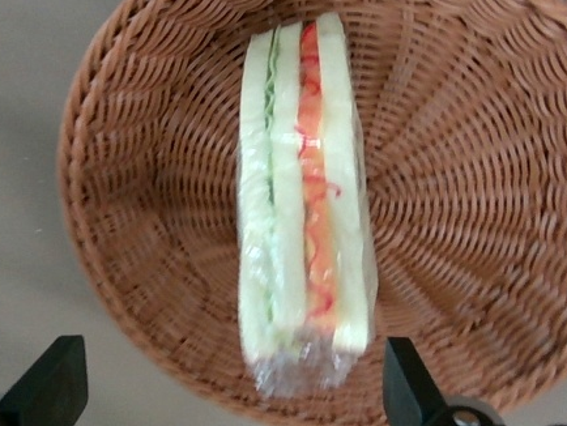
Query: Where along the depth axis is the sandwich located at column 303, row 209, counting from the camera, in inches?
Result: 7.7 in from the camera.
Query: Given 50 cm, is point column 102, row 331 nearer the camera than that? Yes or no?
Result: yes
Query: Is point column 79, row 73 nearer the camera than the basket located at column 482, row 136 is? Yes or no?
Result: yes
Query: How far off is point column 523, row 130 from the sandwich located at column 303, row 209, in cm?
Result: They're about 13.9 cm apart.
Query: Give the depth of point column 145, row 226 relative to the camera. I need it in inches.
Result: I'd say 12.0 in.
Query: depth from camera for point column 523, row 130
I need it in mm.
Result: 259 mm from the camera.
